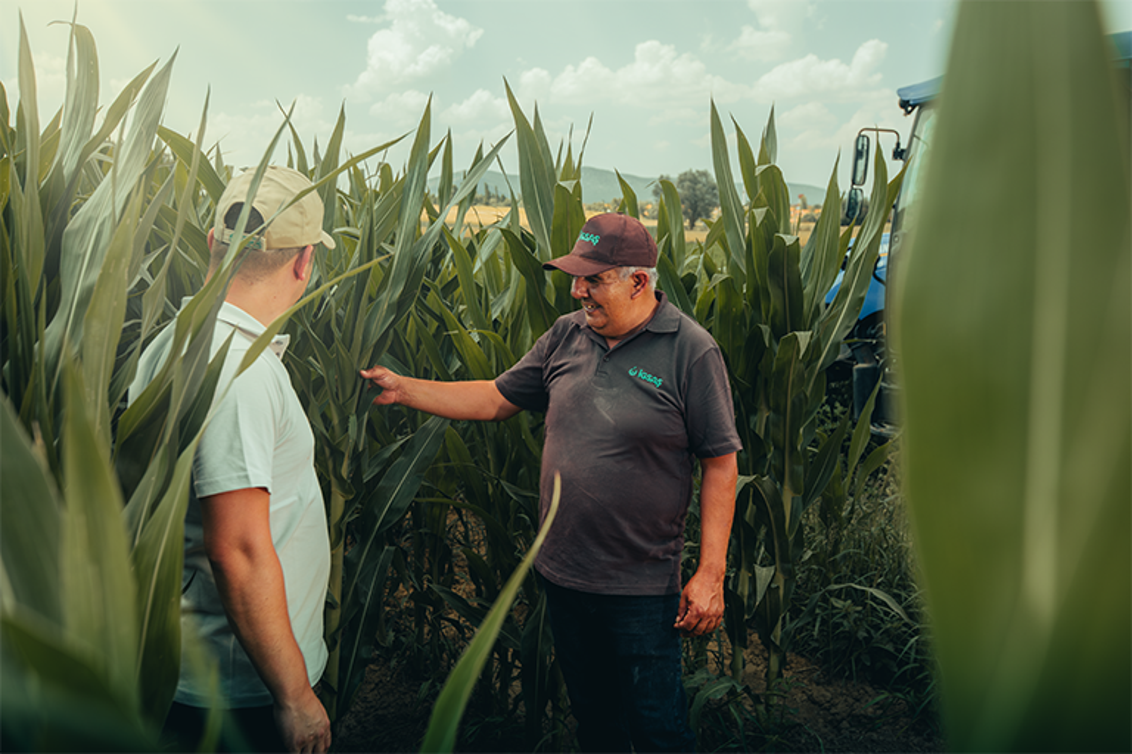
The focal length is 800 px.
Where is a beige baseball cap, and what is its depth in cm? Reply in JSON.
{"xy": [271, 203], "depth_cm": 143.4}
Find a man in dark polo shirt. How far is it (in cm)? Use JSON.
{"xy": [618, 483], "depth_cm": 176.7}
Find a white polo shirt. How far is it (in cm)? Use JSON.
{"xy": [295, 511], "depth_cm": 143.6}
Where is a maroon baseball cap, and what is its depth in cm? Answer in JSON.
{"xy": [608, 246], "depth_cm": 182.4}
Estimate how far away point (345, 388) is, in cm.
172.5
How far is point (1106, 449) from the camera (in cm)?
40.4
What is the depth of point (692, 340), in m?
1.809
